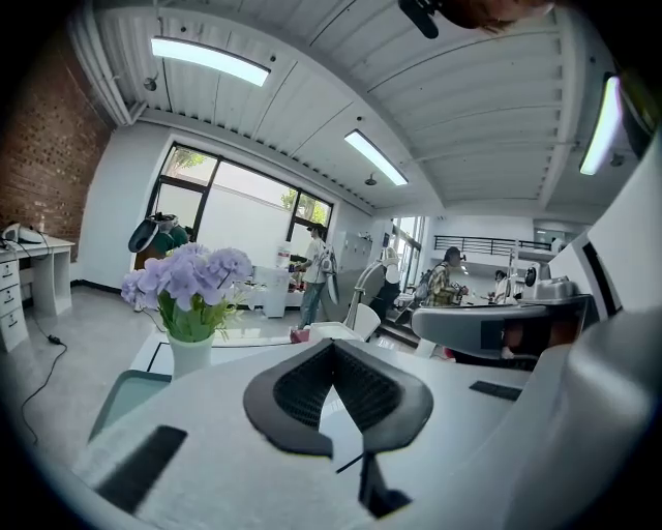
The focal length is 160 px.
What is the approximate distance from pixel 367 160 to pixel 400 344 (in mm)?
3170

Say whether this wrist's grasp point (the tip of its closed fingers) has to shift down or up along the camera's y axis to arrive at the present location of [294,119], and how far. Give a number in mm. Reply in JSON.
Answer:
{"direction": "up", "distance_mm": 1971}

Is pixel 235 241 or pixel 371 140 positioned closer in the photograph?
pixel 371 140

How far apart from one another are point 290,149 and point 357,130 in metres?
1.475

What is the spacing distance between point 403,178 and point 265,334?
9.627 feet

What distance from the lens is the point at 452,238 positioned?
448.2 centimetres

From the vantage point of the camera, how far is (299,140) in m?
2.051

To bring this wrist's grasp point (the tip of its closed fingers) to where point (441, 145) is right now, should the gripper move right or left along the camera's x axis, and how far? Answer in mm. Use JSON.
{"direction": "right", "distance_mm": 1416}

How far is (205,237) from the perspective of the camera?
2.179 metres

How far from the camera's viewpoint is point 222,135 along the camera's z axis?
1770mm

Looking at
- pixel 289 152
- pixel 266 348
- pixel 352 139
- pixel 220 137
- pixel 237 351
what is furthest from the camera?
pixel 289 152

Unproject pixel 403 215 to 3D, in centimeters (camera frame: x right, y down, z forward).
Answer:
(175.0, -112.4, 347.6)

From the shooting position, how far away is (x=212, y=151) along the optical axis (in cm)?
195.4

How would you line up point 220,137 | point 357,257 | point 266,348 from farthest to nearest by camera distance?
point 357,257
point 220,137
point 266,348

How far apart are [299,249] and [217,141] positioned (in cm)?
256.6

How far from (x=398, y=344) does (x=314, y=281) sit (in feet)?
6.047

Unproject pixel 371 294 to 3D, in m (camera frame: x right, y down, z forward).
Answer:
(0.825, 0.644, 3.065)

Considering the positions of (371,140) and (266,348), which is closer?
(266,348)

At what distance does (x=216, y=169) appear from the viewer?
209.5 centimetres

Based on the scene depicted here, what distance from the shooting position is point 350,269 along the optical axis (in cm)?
331.8

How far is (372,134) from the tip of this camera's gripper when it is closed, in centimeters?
240.9

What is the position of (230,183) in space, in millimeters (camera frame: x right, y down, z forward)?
(-1777, -1394, 2313)

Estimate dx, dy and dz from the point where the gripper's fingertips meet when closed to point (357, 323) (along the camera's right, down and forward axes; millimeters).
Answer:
(168, 354, 888)

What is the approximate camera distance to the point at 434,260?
4.909 m

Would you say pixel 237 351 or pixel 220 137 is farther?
pixel 220 137

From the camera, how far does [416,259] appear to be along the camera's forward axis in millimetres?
5444

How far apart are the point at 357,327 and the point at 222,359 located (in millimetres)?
778
